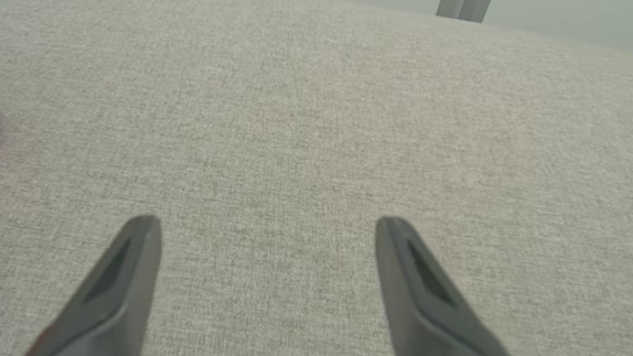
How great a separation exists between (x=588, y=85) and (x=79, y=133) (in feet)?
0.94

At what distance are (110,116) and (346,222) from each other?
0.383 ft

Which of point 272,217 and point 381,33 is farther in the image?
point 381,33

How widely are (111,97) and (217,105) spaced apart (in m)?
0.05

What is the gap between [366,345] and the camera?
178 millimetres

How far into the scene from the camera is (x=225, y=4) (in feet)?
1.13

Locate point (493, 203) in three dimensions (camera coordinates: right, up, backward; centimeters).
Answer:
(7.4, -1.1, -24.1)

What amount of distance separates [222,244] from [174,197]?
29 millimetres

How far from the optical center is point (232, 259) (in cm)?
19.1

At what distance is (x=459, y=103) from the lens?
301 millimetres

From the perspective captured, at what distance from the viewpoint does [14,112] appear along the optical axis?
22.8 cm

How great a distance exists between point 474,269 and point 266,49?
0.566 feet

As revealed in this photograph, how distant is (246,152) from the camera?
0.24m

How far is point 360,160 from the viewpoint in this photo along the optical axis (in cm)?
24.8

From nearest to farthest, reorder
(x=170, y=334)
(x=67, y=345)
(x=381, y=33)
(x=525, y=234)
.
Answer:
(x=67, y=345) → (x=170, y=334) → (x=525, y=234) → (x=381, y=33)

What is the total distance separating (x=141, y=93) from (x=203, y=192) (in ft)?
0.24

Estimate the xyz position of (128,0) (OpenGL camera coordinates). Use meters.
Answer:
(-0.116, 0.109, -0.325)

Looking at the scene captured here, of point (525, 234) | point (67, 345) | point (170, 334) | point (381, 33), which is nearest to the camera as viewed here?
point (67, 345)

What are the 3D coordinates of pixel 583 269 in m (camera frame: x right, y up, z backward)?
(0.103, -0.036, -0.221)

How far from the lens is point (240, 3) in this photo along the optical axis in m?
0.35

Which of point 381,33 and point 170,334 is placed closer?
point 170,334

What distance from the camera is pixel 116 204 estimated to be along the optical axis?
200 millimetres

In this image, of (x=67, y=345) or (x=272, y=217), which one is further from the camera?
(x=272, y=217)
